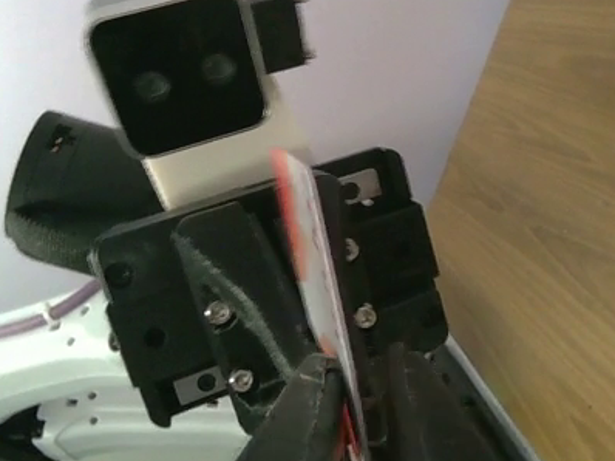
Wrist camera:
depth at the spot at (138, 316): 0.179m.
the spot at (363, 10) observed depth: 0.657m.
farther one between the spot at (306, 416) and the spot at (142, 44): The spot at (142, 44).
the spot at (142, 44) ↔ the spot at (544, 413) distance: 0.388m.
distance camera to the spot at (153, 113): 0.166m.
